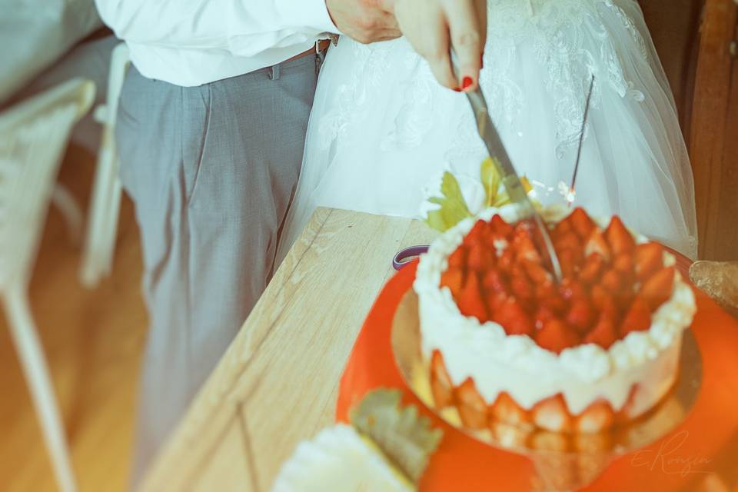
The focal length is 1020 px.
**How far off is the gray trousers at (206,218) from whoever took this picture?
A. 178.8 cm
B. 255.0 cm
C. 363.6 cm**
A. 178.8 cm

